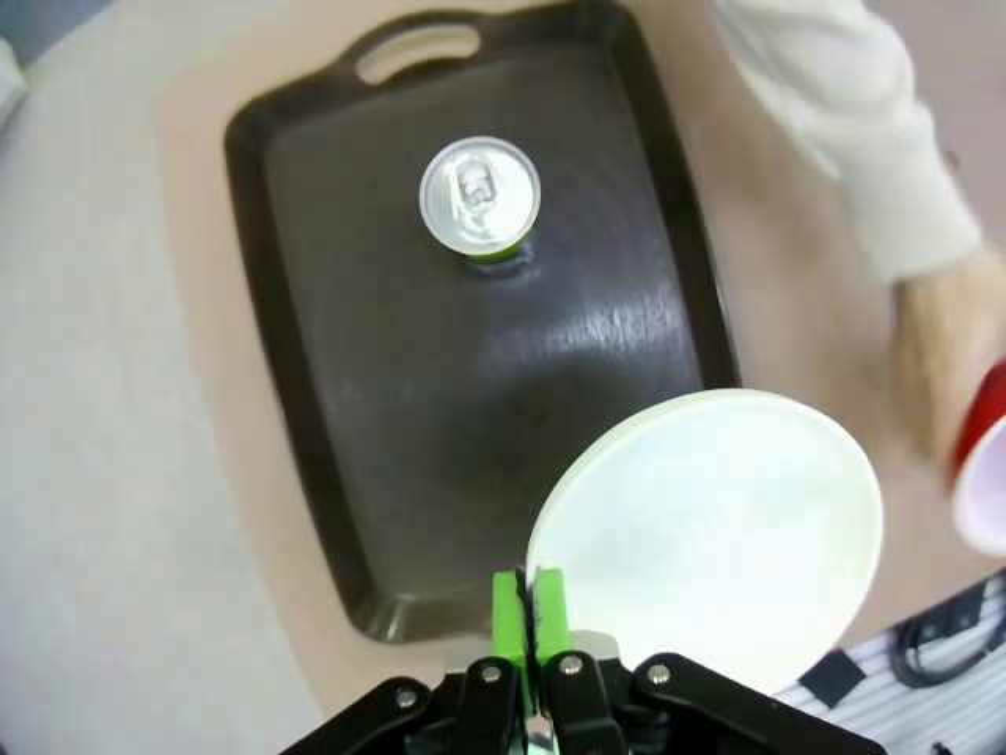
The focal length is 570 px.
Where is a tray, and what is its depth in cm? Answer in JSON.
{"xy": [395, 425], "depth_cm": 36.2}
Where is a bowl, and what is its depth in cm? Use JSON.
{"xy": [708, 526], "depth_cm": 15.0}
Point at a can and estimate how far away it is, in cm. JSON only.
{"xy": [480, 198], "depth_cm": 23.3}
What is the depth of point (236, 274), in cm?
36.5
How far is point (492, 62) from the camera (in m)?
0.334
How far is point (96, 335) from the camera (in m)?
0.387
